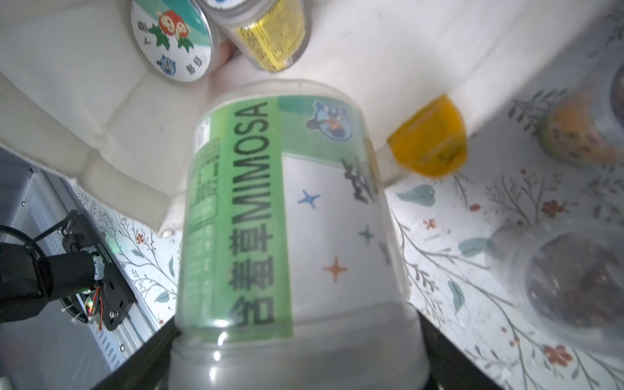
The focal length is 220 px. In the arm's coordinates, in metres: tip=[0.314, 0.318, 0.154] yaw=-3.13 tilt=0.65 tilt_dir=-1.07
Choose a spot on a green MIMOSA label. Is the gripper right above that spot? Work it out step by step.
Green MIMOSA label: at (287, 219)
Where the gripper would land: (350, 258)
Error right in the picture ≈ 0.005 m (measured in the arm's xy plane; from this camera angle, the point appears left of the landing spot)
Error up in the picture ≈ 0.040 m
Picture right, in the arm's axes = (cos(yaw), sin(yaw)) = (cos(-3.13), sin(-3.13)) = (-1.000, -0.012)
Picture up, in the arm's axes = (-sin(yaw), cos(yaw)) = (0.012, -1.000)
Move = error right × picture right + error up × picture up = 0.005 × (-1.000, -0.012) + 0.040 × (0.012, -1.000) = (-0.005, -0.040) m
New position = tip + move = (0.314, 0.318) + (-0.005, -0.040) = (0.309, 0.278) m
Distance to move = √((-0.005)² + (-0.040)²) = 0.040 m
Lined up (within 0.02 m)? 0.040 ≥ 0.02, so no
